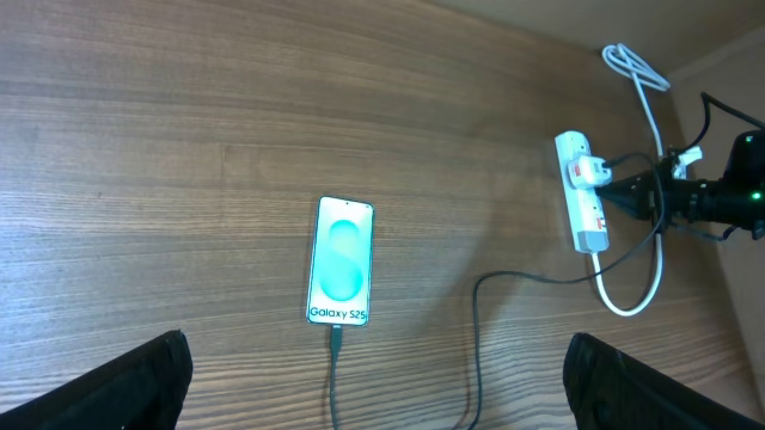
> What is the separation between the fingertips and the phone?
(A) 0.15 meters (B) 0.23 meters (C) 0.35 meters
(C)
